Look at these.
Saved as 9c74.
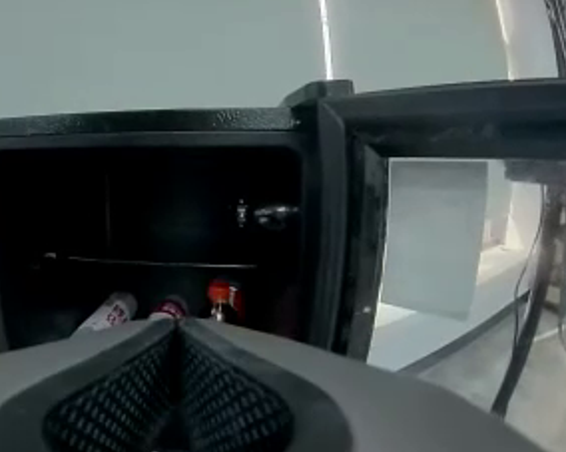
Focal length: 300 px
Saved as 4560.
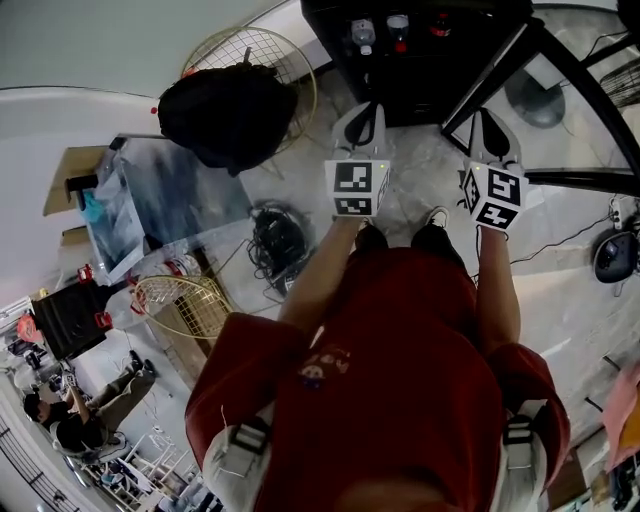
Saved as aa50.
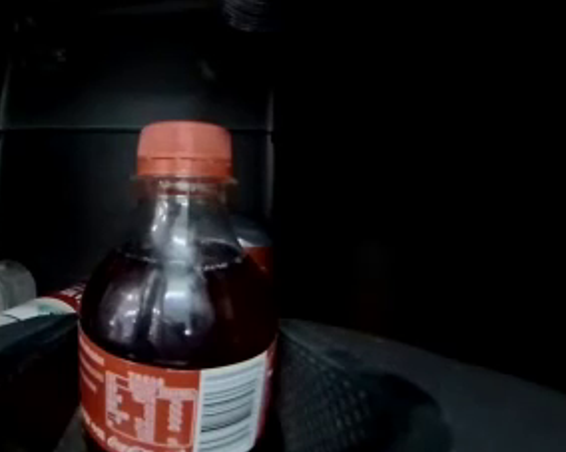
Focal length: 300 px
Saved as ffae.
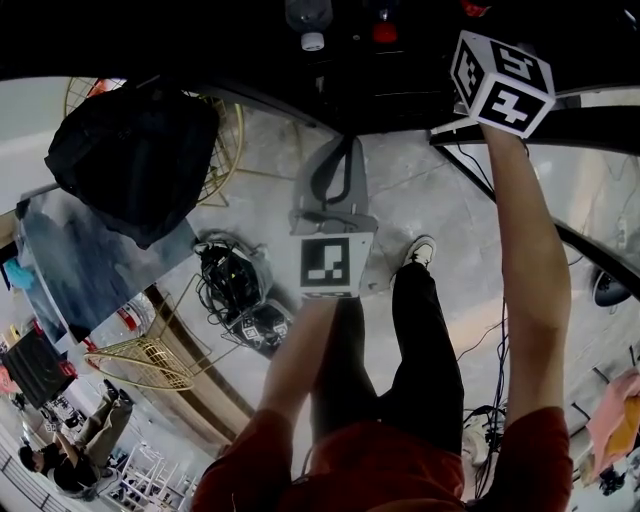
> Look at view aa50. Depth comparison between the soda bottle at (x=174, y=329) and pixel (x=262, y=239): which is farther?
pixel (x=262, y=239)
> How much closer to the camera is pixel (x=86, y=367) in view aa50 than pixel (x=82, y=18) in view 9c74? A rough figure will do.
60 centimeters
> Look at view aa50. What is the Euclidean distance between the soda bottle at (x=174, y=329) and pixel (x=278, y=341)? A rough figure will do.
around 4 centimeters
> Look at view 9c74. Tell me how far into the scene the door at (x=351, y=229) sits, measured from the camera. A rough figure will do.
around 25 centimeters
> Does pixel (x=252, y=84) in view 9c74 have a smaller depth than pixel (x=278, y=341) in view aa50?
nope
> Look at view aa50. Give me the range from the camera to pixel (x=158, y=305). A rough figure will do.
around 7 centimeters
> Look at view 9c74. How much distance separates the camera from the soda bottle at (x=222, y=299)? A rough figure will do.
around 43 centimeters
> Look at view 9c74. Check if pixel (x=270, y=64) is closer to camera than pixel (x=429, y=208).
nope
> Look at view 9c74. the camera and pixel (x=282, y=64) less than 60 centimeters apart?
nope
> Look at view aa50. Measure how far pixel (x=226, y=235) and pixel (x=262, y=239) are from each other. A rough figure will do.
around 14 centimeters
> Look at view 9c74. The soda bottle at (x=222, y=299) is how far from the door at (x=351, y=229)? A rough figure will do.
around 25 centimeters
